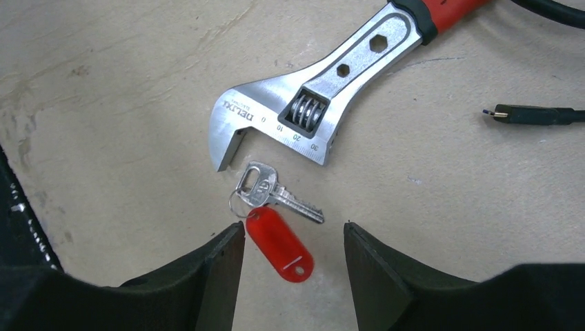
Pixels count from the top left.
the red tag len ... 5 cm.
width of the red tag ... 2 cm.
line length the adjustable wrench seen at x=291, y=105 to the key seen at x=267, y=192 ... 5 cm.
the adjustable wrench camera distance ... 15 cm.
